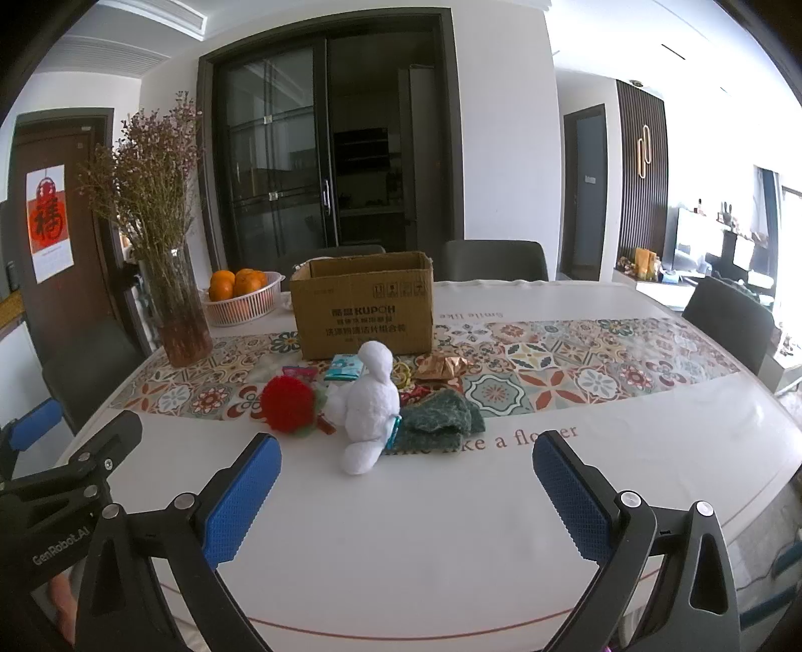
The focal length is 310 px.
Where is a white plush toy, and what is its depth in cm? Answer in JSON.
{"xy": [366, 406], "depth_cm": 32.4}
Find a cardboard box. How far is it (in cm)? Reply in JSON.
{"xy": [346, 302], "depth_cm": 48.5}
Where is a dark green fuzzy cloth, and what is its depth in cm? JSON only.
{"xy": [438, 422], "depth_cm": 34.2}
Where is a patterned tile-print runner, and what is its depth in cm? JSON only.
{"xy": [525, 367], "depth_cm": 49.1}
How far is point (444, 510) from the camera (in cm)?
27.8
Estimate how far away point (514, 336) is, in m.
0.586
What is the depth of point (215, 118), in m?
1.276
